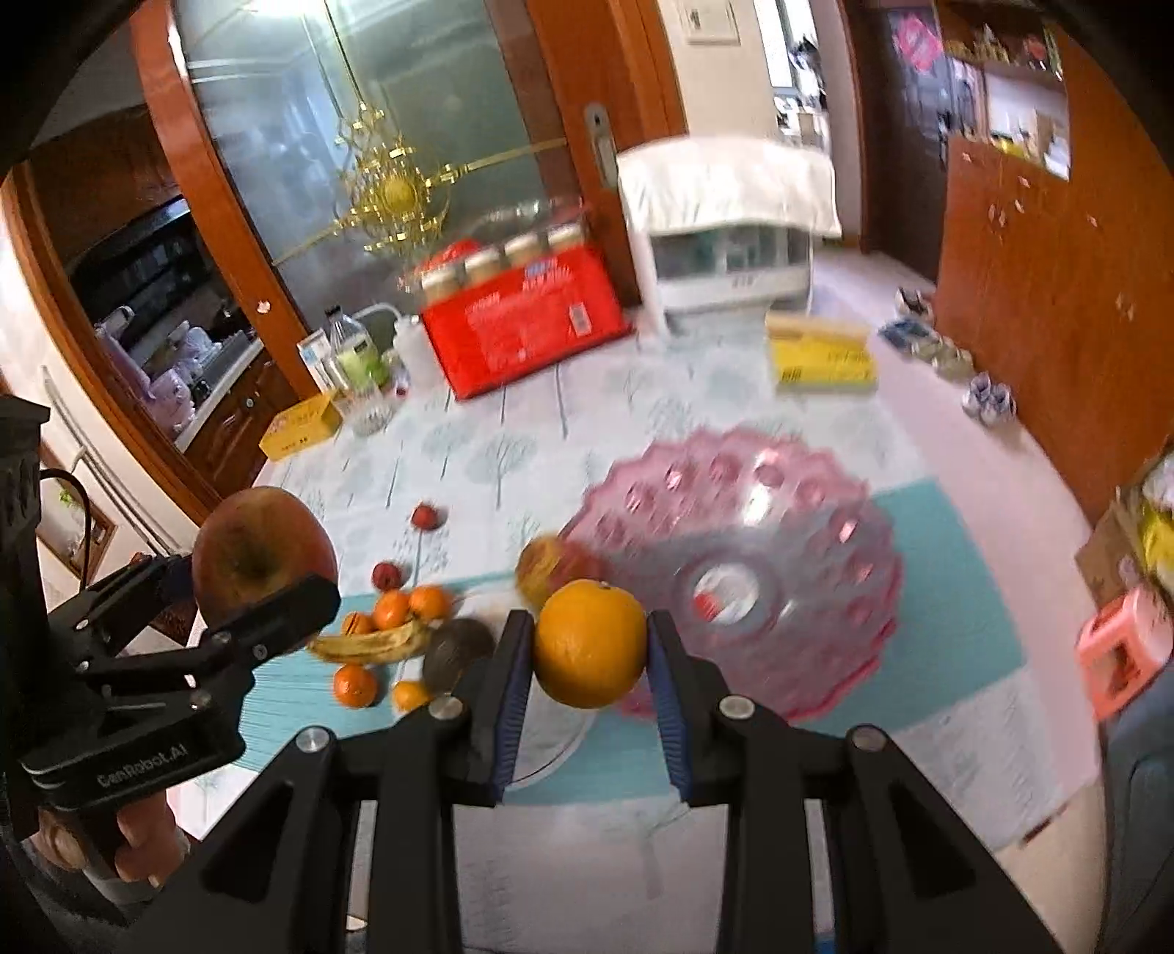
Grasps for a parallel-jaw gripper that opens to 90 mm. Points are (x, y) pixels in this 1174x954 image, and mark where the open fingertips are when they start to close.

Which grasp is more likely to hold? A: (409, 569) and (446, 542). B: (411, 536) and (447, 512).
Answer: B

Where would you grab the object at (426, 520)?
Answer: [[407, 533], [451, 513]]

